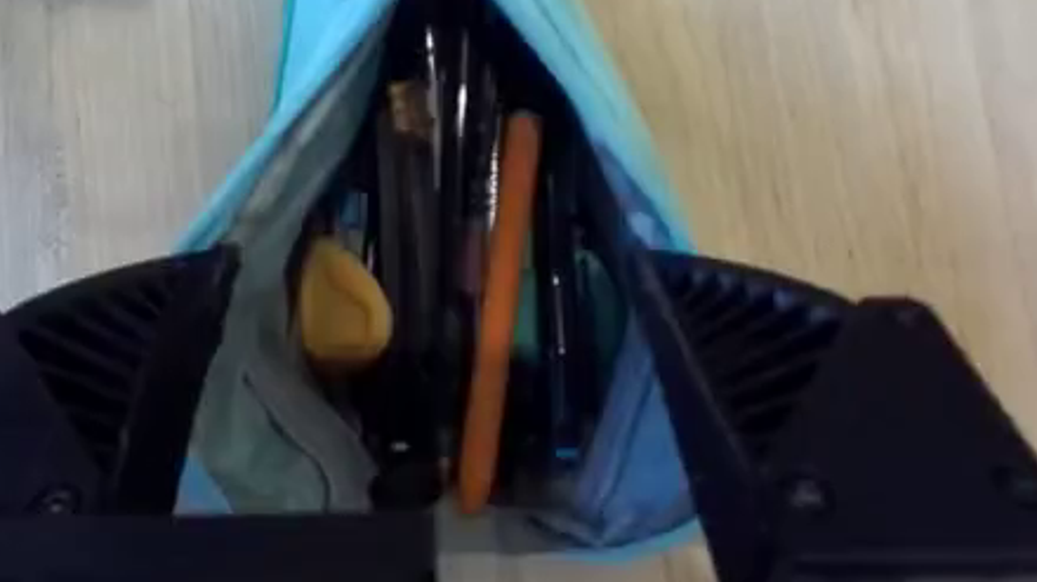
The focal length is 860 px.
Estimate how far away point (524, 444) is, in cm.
25.1
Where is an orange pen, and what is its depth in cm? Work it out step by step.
Position in the image: (522, 128)
Edge pixels: (472, 512), (526, 111)
Apparent size = sqrt((526 - 472)^2 + (512 - 111)^2) = 405 px
Physical size ≈ 11.5 cm
Distance from the camera = focal length * physical size / apparent size = 860 * 11.5 / 405 = 24.4 cm
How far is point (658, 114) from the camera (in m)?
0.299
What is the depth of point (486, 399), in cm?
24.5
